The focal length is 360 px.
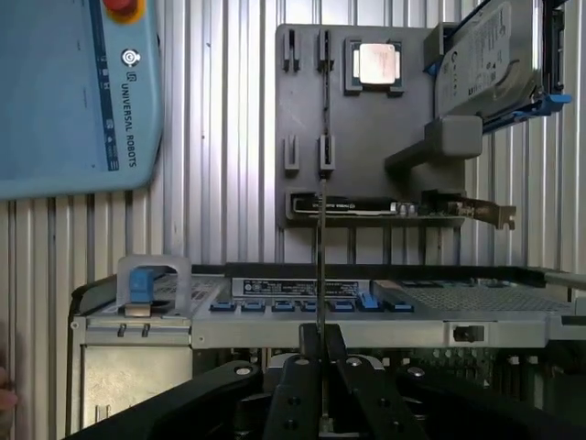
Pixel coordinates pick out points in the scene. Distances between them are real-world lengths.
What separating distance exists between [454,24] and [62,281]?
0.474 meters

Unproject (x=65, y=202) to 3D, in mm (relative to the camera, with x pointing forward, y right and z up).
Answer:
(372, -236, 23)

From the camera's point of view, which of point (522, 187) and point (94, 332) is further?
point (522, 187)

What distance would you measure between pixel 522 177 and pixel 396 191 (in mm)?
153

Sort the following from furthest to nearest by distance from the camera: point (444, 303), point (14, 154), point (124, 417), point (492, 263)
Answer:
point (492, 263), point (14, 154), point (444, 303), point (124, 417)

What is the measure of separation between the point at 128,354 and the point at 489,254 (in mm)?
375

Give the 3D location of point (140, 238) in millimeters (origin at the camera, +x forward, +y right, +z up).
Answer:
(379, -160, -15)

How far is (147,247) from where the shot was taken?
37.9cm

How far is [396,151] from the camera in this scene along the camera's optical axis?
1.268 feet

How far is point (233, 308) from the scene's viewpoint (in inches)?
9.65

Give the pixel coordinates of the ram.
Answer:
(320, 267)

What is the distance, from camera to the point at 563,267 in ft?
1.347

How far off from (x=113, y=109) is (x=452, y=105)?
1.068 feet

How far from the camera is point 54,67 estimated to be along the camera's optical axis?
1.120 ft

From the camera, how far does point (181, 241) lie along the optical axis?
0.382 metres

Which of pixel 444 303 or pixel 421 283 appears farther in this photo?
pixel 421 283

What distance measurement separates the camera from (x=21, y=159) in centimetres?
34.4

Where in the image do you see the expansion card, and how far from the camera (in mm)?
(366,206), 314 mm

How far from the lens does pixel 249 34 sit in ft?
1.270
